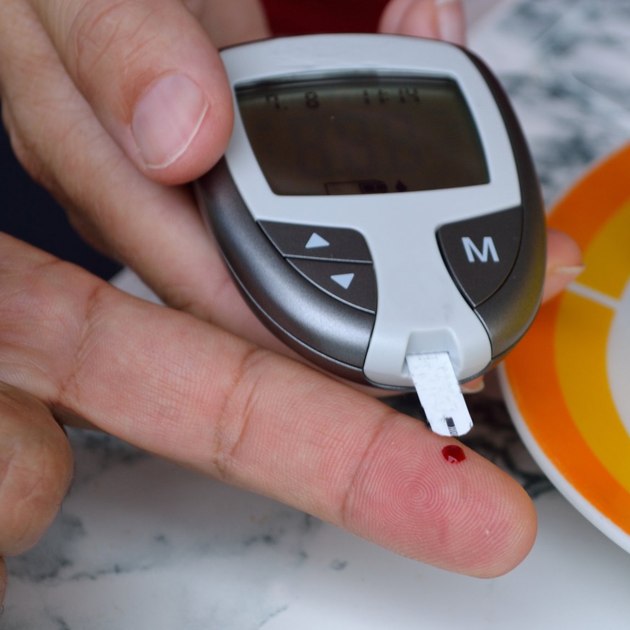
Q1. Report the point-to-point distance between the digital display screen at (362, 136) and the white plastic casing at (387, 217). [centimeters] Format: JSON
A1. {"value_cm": 2.0}

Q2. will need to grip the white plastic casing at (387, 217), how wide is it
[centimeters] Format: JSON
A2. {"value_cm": 4.1}

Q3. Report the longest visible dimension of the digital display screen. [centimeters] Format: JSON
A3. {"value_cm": 3.9}

